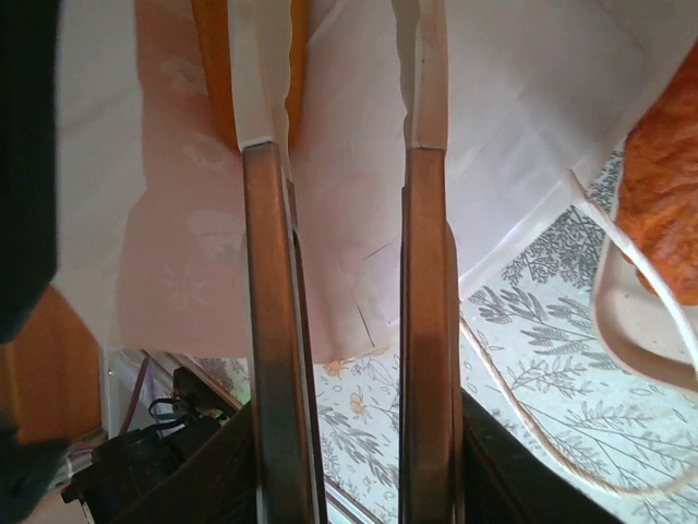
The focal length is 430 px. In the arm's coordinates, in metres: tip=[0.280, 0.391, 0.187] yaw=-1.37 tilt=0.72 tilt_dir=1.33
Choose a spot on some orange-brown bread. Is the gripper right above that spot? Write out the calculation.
Orange-brown bread: at (658, 206)
Spot straight below the gripper: (359, 408)
Offset right in the image ≈ 0.044 m
Offset up in the image ≈ 0.040 m
Image right, in the arm's axes = (cos(yaw), sin(yaw)) = (cos(-1.37), sin(-1.37)) = (0.199, -0.980)
Image up, in the arm's axes = (-sin(yaw), cos(yaw)) = (0.980, 0.199)
Move = offset right · image right + offset up · image up = 0.044 · (0.199, -0.980) + 0.040 · (0.980, 0.199) = (0.048, -0.035) m
Target = tip + move = (0.280, 0.391) + (0.048, -0.035) = (0.328, 0.356) m
Distance to move = √(0.048² + (-0.035)²) = 0.059 m
Lined up (within 0.02 m)? 0.059 ≥ 0.02, so no
